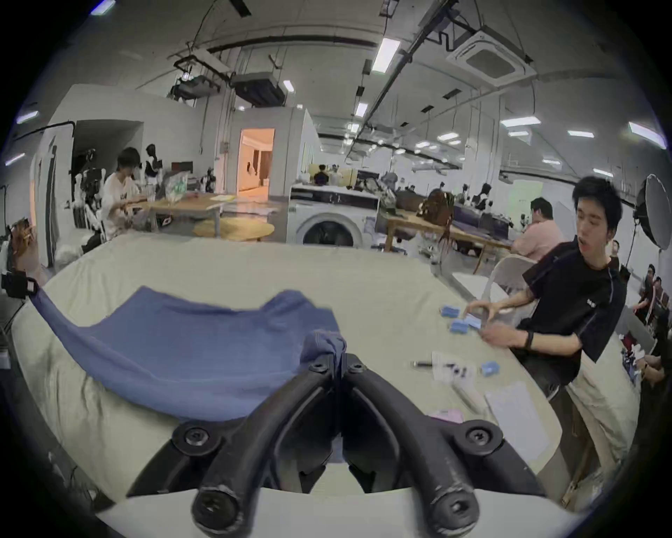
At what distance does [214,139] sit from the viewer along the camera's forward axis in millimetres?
4233

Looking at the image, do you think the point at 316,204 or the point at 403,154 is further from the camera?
the point at 403,154

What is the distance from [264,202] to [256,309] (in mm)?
5585

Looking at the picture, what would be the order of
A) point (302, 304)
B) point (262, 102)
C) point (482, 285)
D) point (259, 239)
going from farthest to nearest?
1. point (262, 102)
2. point (259, 239)
3. point (482, 285)
4. point (302, 304)

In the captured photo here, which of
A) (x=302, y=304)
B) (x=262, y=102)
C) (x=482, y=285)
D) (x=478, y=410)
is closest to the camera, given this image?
(x=478, y=410)

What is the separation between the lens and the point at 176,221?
3.04 meters

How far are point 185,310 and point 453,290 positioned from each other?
3.172 feet

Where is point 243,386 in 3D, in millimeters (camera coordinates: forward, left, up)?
(292, 166, -209)

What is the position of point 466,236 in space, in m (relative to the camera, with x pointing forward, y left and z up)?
(1.294, -0.994, 0.251)

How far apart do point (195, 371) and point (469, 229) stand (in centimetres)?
186.1

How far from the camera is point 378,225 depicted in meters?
1.32

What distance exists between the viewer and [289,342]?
1.314 feet

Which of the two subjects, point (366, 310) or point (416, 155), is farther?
point (416, 155)

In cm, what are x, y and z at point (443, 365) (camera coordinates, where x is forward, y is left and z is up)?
(38.9, -25.4, -22.7)

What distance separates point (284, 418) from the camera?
2.40 inches

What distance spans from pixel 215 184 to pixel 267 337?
3944 millimetres

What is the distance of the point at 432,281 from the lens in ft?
2.69

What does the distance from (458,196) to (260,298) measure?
565.2 cm

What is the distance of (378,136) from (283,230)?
622.2 cm

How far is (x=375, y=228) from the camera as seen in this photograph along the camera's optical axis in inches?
51.83

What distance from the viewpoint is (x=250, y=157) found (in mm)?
5375

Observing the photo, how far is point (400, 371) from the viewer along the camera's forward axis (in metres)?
0.38

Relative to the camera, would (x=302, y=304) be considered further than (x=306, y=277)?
No
